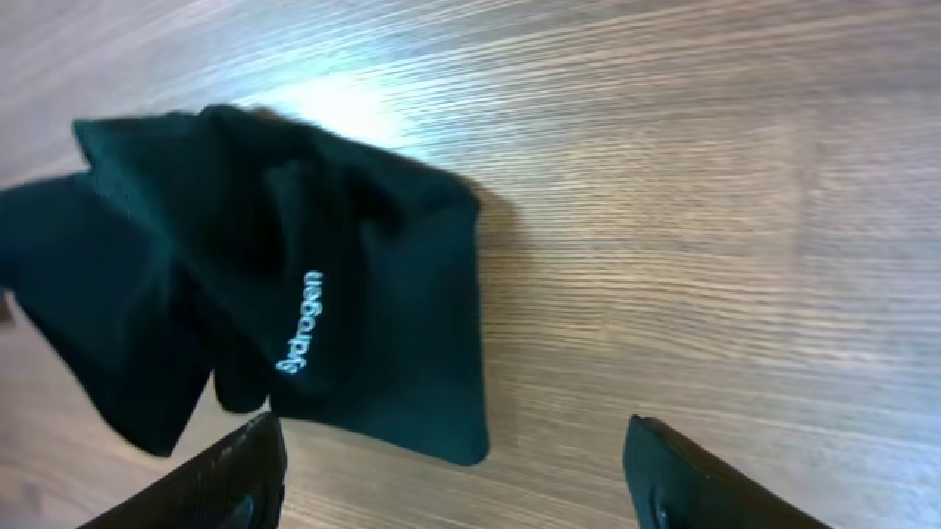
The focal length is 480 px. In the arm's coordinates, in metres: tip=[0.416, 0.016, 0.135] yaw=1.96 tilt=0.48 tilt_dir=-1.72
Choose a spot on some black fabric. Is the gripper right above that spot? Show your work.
Black fabric: pixel (280, 204)
Spot straight below the gripper: (593, 283)
Offset right in the image ≈ -0.149 m
Offset up in the image ≈ 0.034 m
Image right, in the arm's axes = (cos(yaw), sin(yaw)) = (cos(1.96), sin(1.96)) = (-0.379, 0.925)
Image up, in the arm's axes = (-sin(yaw), cos(yaw)) = (-0.925, -0.379)
Move = offset right × image right + offset up × image up = -0.149 × (-0.379, 0.925) + 0.034 × (-0.925, -0.379) = (0.025, -0.151) m
Goal = tip + move = (0.416, 0.016) + (0.025, -0.151) = (0.441, -0.135) m
Length of the move = √(0.025² + (-0.151)²) = 0.153 m
Lined up (within 0.02 m)? 0.153 ≥ 0.02, so no
